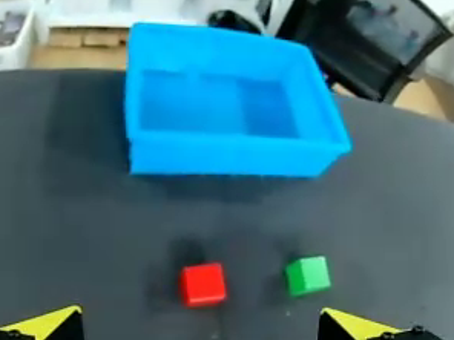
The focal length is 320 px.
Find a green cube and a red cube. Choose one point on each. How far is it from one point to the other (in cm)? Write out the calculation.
Green cube: pixel (307, 274), depth ≈ 28.4 cm
Red cube: pixel (203, 282), depth ≈ 25.9 cm
Offset across the image ≈ 9.7 cm
Depth offset = 28.4 − 25.9 = 2.5 cm
Total distance = √(offset across the image² + depth offset²) = √(9.7² + 2.5²) = 10.0 cm
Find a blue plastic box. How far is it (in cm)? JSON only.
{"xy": [223, 101], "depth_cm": 39.3}
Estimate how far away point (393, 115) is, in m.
0.494
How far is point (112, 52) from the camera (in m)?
1.404
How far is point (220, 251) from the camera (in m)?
0.304
